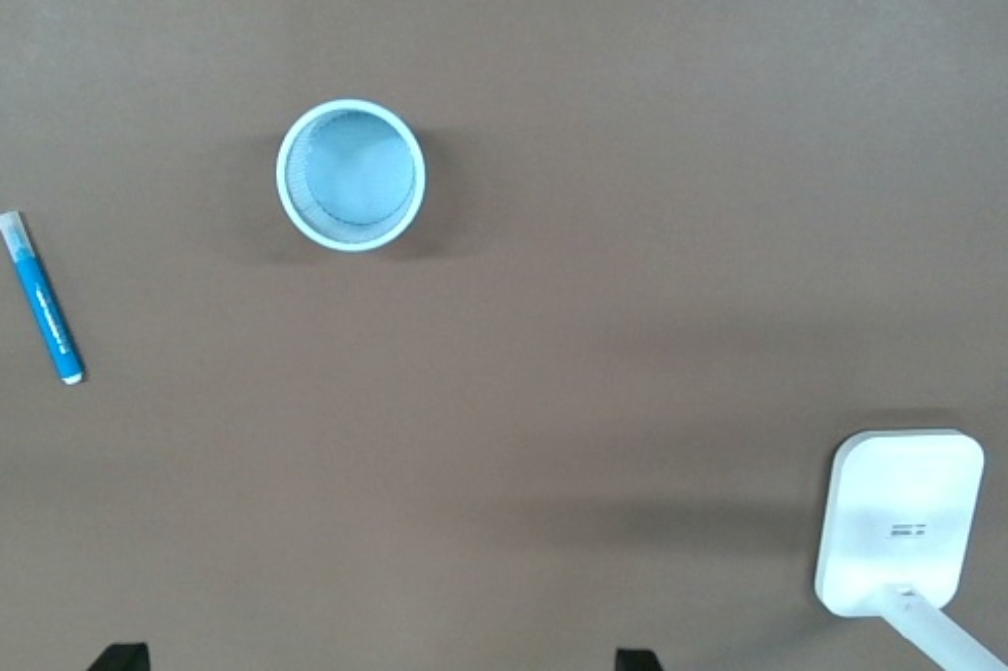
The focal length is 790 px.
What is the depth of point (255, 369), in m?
0.612
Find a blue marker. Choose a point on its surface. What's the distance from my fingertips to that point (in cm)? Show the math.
Where the fingertips would meet: pixel (392, 667), depth ≈ 16.4 cm
Blue marker: pixel (29, 271), depth ≈ 57.7 cm
Forward = object depth − fingertip depth = 57.7 − 16.4 = 41.3 cm
Right of the fingertips ≈ -29.5 cm
Down from the fingertips ≈ -14.1 cm
Distance = √(forward² + right² + down²) = √(41.3² + (-29.5)² + (-14.1)²) = 52.7 cm
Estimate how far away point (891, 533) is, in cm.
66.3
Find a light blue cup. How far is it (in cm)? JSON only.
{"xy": [350, 165], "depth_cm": 56.3}
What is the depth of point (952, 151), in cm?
57.9
